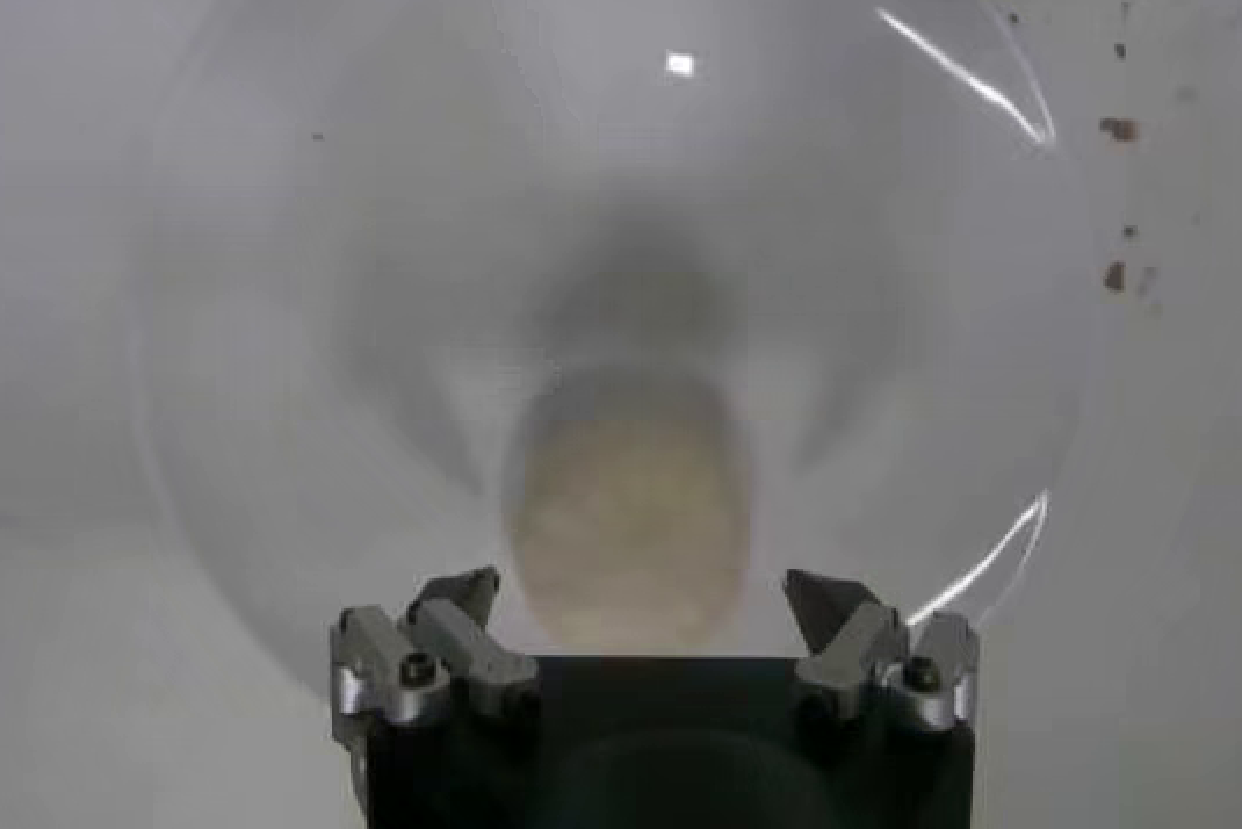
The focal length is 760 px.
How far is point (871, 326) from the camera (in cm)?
26.9
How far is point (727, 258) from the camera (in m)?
0.26
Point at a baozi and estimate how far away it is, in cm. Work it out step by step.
Pixel: (627, 514)
Edges: (509, 508), (748, 508)
Apparent size = 748 - 509 = 239 px
Actual size ≈ 8.3 cm
Distance from the camera = focal length · actual size / apparent size = 760 · 8.3 / 239 = 26.4 cm
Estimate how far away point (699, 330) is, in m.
0.27
